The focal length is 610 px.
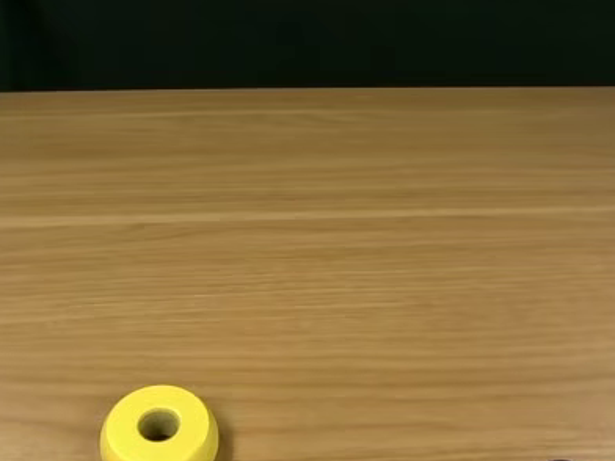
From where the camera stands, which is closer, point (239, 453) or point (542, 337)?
point (239, 453)

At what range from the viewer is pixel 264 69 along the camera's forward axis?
2.249 feet

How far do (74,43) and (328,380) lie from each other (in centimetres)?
52.7

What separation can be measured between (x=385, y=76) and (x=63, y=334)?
1.632ft

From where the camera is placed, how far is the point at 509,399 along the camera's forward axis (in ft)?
0.973

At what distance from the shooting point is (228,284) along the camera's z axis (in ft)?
1.156

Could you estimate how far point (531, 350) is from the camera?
327 millimetres

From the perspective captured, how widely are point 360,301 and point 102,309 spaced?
14.4 cm

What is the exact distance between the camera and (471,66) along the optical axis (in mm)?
697

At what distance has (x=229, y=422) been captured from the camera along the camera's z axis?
0.270 meters

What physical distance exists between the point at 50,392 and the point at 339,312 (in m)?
0.157

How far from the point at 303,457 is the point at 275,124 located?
33.9 cm

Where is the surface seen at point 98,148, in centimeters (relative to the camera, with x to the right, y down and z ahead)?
(-17.0, -6.7, 48.4)

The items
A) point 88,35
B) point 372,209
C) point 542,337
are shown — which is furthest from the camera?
point 88,35

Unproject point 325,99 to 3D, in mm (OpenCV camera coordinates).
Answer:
(15, -123, 591)

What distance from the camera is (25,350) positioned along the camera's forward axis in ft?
0.967

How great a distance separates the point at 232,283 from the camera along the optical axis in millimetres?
354

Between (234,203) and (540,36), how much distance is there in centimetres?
43.2

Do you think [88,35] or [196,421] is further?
[88,35]

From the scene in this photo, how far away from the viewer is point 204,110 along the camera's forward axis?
0.556 meters

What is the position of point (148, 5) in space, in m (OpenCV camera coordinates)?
(-0.168, -0.237, 0.642)

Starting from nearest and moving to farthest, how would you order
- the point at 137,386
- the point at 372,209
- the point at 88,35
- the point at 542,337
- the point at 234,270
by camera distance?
the point at 137,386 → the point at 542,337 → the point at 234,270 → the point at 372,209 → the point at 88,35

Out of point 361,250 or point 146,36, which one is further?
point 146,36
